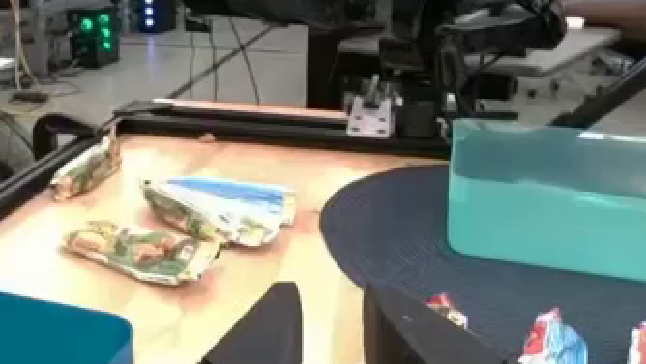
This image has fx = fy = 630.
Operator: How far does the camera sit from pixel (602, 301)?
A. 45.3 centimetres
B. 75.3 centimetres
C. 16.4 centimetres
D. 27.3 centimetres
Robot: A. 45.3 centimetres
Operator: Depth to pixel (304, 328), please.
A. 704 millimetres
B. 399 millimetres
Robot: B. 399 millimetres
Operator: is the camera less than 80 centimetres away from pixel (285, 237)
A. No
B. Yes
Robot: B. Yes
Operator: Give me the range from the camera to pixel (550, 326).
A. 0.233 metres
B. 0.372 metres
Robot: B. 0.372 metres
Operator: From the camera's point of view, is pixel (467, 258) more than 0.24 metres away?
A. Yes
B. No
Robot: A. Yes
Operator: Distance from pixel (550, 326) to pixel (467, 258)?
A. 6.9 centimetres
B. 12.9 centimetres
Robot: B. 12.9 centimetres
